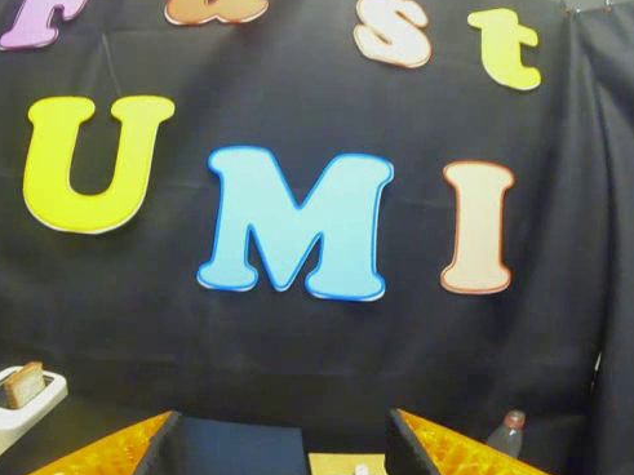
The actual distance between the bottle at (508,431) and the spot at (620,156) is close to seventy-four centimetres.
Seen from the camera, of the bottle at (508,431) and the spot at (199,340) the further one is the spot at (199,340).
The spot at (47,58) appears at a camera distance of sixty-seven centimetres.
